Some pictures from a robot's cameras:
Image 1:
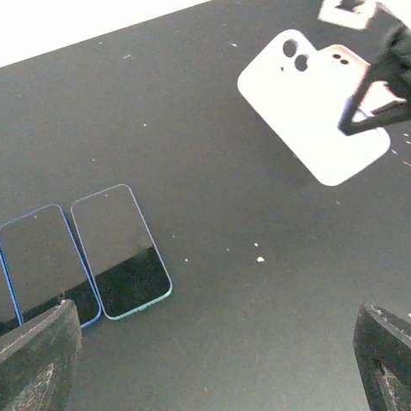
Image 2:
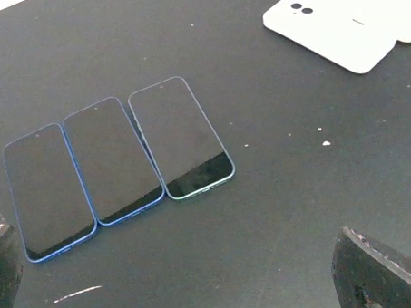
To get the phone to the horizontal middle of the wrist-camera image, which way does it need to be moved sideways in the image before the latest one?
Right.

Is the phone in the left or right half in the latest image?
Left.

